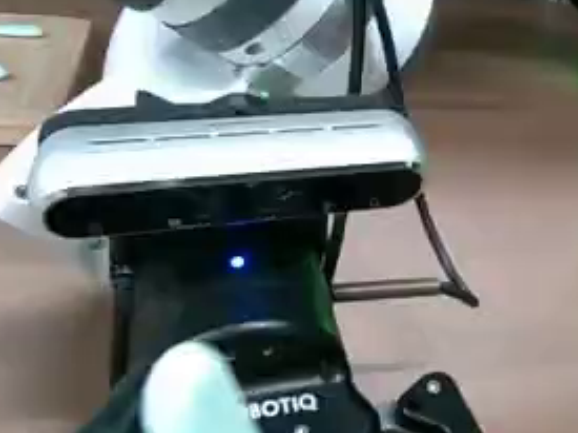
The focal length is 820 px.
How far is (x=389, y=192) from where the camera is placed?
0.265 metres

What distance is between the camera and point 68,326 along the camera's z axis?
41.1 cm

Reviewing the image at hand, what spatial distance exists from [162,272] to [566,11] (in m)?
1.186

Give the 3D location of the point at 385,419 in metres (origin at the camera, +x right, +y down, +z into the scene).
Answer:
(0.032, 0.065, 0.273)

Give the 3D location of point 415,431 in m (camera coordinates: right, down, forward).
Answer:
(0.041, 0.068, 0.266)

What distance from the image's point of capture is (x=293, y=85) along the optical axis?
348mm

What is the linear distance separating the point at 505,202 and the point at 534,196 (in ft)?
0.102

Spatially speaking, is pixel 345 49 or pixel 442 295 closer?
pixel 345 49

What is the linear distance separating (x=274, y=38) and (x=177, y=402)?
23.1cm

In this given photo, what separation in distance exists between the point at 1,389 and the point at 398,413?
0.180 meters

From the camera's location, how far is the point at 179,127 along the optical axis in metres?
0.260

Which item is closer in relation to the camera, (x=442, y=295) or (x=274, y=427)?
(x=274, y=427)

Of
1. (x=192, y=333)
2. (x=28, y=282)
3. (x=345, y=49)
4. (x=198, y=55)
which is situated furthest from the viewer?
(x=28, y=282)

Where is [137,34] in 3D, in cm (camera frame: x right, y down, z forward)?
(-6.7, -8.2, 37.8)

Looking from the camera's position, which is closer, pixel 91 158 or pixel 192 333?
pixel 91 158

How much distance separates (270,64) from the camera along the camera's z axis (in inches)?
13.46

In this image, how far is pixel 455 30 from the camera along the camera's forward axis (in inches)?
42.32

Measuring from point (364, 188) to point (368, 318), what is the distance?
178 millimetres

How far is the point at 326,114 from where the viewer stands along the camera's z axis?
0.879 ft

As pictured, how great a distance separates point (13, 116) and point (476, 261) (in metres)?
0.344

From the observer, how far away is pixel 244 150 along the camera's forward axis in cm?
25.6

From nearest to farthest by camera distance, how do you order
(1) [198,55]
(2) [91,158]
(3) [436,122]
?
(2) [91,158] → (1) [198,55] → (3) [436,122]

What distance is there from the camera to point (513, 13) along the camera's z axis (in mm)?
1232
